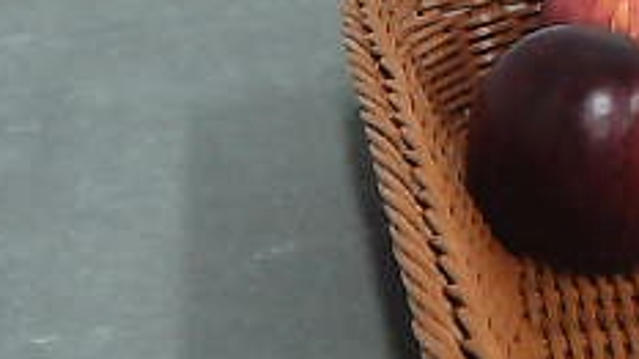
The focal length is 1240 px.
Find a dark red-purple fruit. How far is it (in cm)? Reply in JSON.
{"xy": [585, 152], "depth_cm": 32.6}
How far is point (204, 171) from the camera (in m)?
0.455
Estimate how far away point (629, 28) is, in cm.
36.0
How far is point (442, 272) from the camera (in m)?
0.275
